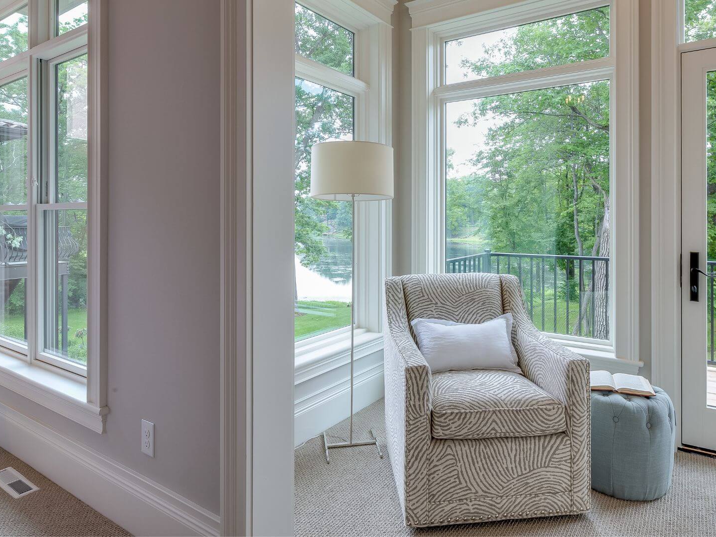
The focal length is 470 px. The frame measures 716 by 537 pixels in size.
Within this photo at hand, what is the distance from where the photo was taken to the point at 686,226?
2217mm

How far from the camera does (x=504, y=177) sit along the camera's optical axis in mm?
2864

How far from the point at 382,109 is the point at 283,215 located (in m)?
1.92

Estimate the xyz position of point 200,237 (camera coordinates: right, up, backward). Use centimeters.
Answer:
(-46, 9, -144)

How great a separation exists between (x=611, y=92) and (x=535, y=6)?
27.0 inches

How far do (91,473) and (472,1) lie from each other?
3.13 meters

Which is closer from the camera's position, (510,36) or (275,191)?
(275,191)

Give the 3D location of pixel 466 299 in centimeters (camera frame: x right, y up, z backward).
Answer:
(57, -16, -240)

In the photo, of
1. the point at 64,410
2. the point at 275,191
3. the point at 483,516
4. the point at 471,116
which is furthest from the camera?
the point at 471,116

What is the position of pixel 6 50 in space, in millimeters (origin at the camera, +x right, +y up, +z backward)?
(-1993, 1248, -2874)

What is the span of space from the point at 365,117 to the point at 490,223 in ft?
3.50

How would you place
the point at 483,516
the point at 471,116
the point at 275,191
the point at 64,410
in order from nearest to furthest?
the point at 275,191
the point at 483,516
the point at 64,410
the point at 471,116

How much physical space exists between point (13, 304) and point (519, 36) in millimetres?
3334

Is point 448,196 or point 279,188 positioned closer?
point 279,188

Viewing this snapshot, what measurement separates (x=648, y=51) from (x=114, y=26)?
2.44 m

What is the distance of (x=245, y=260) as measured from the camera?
129 centimetres

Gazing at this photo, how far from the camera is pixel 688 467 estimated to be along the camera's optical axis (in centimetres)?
206

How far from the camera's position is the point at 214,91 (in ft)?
4.55

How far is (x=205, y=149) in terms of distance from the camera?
142 centimetres

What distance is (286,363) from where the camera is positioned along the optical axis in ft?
4.61

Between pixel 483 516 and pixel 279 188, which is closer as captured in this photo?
pixel 279 188

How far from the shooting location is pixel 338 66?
293 centimetres

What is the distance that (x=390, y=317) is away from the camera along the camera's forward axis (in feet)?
7.61
